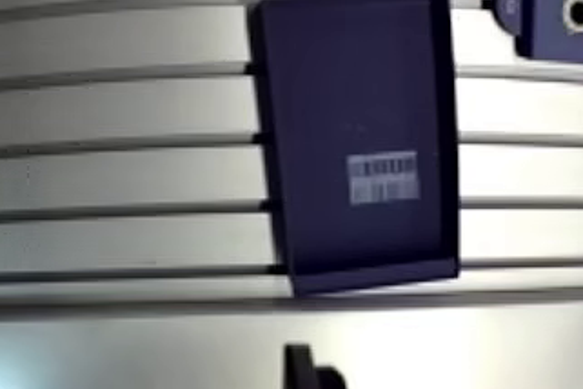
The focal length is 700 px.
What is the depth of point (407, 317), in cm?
53.2
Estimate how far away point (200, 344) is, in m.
0.537
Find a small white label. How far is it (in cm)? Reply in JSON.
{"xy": [385, 182], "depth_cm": 49.1}
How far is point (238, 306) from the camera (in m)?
0.531
